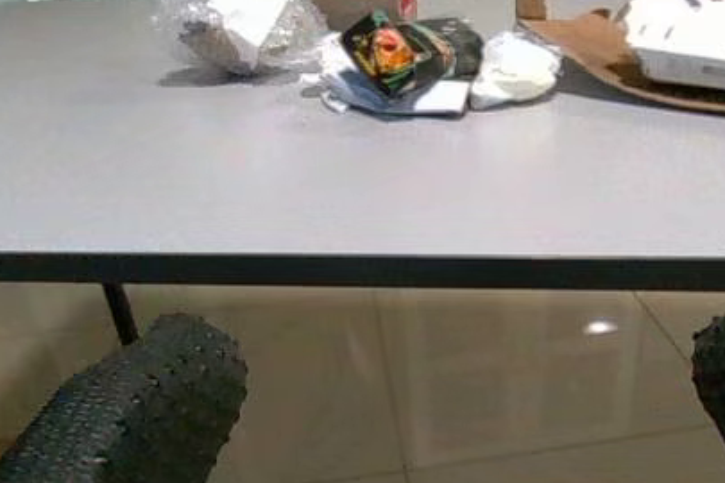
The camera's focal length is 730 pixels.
The span of the white tissue wad from edge to edge is 0.045 metres.
From the lens, the white insert is about 0.411 metres away.
The colourful snack wrapper appears at a camera distance of 0.408 metres.
The white tissue wad appears at a camera distance of 0.430 metres.
